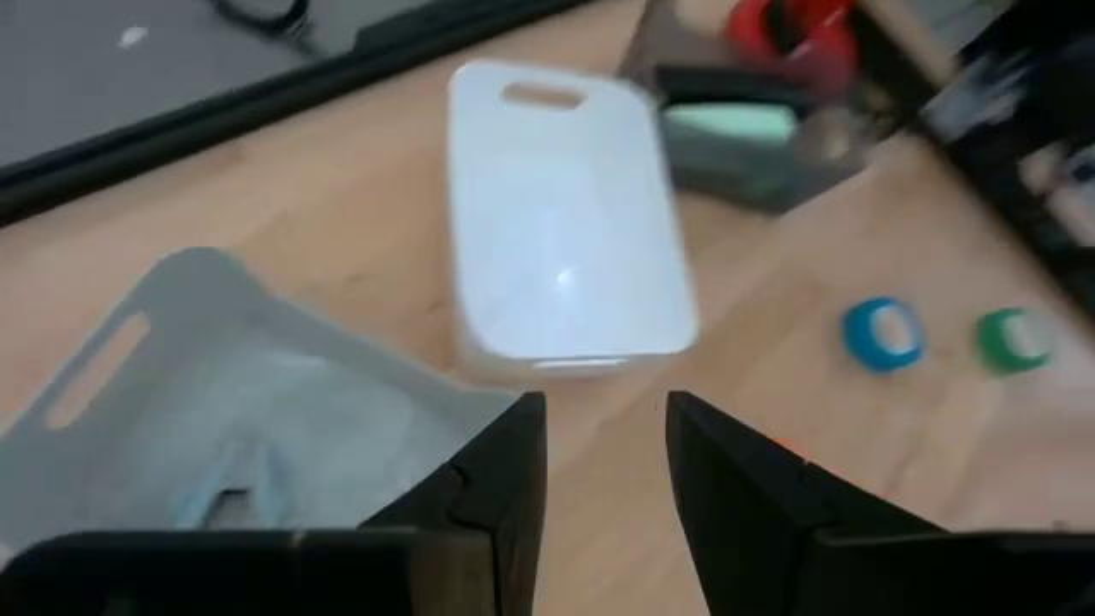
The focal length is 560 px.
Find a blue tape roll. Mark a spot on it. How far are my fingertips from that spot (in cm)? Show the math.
Where the fingertips would meet: pixel (603, 410), depth ≈ 11.0 cm
Blue tape roll: pixel (887, 351), depth ≈ 45.9 cm
Ahead = object depth − fingertip depth = 45.9 − 11.0 = 34.9 cm
Right of the fingertips ≈ 26.9 cm
Down from the fingertips ≈ 1.2 cm
Total distance = √(ahead² + right² + down²) = √(34.9² + 26.9² + 1.2²) = 44.1 cm
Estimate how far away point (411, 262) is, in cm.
37.8
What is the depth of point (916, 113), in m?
0.622
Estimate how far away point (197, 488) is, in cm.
29.0
